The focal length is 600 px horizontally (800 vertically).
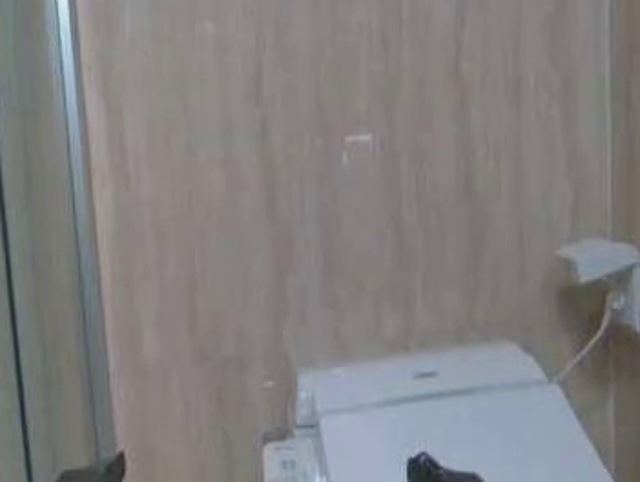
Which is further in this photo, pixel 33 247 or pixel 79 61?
pixel 79 61

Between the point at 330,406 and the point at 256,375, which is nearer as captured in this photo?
the point at 330,406

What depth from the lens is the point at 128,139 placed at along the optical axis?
3.783ft

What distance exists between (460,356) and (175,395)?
54.5 centimetres

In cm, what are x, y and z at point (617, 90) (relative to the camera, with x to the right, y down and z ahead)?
(59.0, -22.5, 129.6)

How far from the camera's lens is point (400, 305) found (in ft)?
4.093

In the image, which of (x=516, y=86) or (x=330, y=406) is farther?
(x=516, y=86)

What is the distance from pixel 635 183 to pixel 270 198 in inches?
28.20

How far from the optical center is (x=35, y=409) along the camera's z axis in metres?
0.852

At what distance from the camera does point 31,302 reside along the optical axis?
0.879m

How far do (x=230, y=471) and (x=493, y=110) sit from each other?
77.0cm

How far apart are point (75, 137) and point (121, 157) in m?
0.091

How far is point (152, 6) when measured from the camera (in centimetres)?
116.5

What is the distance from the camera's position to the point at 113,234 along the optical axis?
1144 millimetres

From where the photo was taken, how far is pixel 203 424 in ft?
3.816

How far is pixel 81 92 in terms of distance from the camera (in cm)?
113.6

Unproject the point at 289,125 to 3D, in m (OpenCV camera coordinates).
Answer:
(-0.070, -0.174, 1.208)

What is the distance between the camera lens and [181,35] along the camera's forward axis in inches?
46.21

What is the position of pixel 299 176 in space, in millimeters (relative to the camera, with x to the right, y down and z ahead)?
(-48, -97, 1211)

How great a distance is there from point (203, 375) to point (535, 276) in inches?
27.71

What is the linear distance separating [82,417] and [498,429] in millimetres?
749
